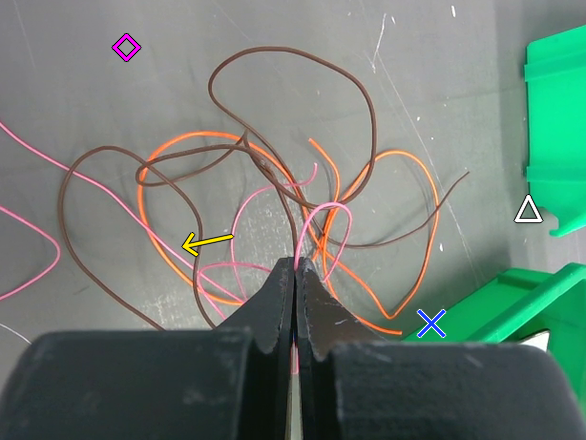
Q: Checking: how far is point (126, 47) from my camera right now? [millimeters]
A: 192 mm
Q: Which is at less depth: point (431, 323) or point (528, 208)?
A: point (431, 323)
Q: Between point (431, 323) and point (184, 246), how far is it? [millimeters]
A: 212 mm
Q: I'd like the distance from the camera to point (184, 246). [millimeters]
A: 216 mm
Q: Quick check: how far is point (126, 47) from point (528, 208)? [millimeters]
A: 360 mm
